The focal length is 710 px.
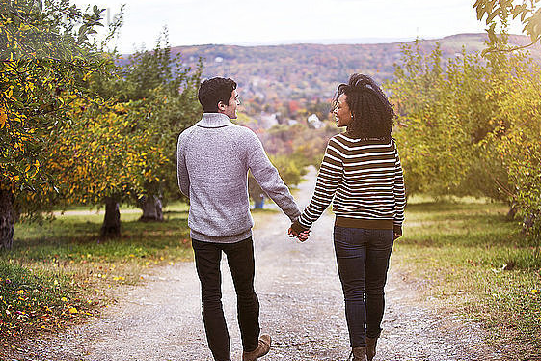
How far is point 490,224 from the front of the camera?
926 inches

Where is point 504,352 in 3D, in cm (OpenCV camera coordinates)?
(197, 144, 595)

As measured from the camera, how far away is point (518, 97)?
1438 cm

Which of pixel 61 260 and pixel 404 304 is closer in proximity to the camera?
pixel 404 304

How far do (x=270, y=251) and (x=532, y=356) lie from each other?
11.3 metres

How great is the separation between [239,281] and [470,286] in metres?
5.47

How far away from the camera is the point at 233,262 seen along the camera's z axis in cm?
520

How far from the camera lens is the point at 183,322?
7.67 metres

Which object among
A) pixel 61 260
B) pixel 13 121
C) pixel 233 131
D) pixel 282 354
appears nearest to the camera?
pixel 233 131

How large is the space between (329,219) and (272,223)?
2.77 metres

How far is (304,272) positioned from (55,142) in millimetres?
5203

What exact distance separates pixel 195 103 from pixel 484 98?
7.74 metres

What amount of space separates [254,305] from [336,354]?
1174 mm

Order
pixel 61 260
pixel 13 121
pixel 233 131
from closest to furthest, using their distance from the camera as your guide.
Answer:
pixel 233 131, pixel 13 121, pixel 61 260

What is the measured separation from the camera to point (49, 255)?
14310 millimetres

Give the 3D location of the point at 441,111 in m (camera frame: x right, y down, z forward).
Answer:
(4.31, -1.74, 17.93)

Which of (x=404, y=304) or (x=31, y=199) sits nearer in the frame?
(x=404, y=304)

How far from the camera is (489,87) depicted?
17953 mm

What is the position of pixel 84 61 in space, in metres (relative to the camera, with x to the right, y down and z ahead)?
(-2.03, -1.30, 7.75)

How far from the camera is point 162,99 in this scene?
18278 millimetres

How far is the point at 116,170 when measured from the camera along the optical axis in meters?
14.4

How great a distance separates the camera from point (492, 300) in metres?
8.34

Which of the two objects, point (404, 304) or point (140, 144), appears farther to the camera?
point (140, 144)
